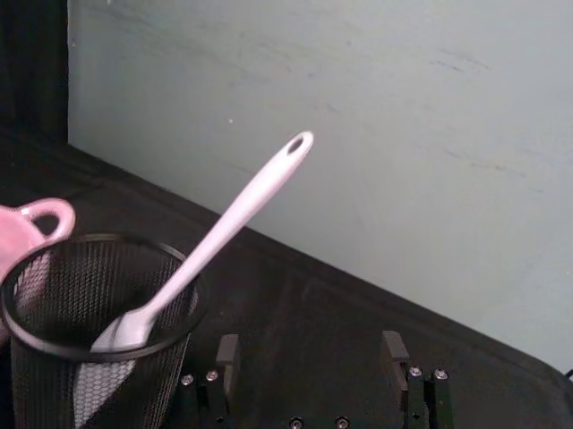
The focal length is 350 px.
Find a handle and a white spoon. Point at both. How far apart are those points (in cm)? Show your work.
Handle: at (279, 169), depth ≈ 17.5 cm
White spoon: at (128, 332), depth ≈ 17.9 cm
Offset in the image plane ≈ 11.3 cm
Depth offset = 17.9 - 17.5 = 0.4 cm
Straight-line distance = √(offset in the image plane² + depth offset²) = √(11.3² + 0.4²) = 11.3 cm
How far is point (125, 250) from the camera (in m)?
0.202
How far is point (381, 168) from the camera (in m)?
0.677
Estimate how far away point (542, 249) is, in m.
0.640
